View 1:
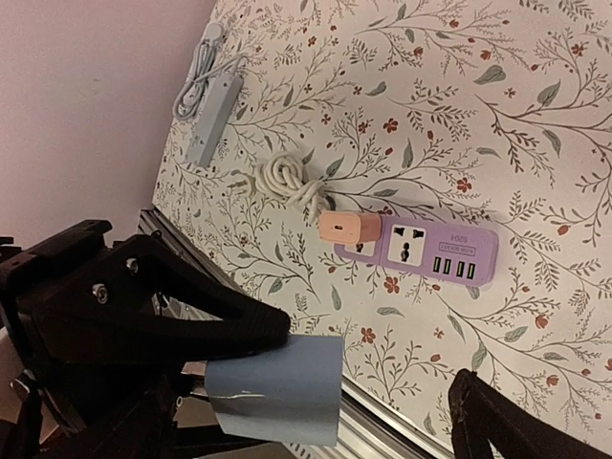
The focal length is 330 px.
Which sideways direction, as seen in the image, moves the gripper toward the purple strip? right
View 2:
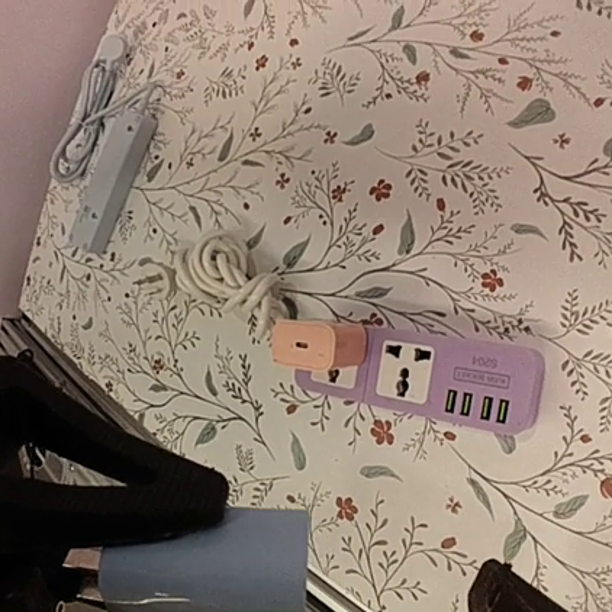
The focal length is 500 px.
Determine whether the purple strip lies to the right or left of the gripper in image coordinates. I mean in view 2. right
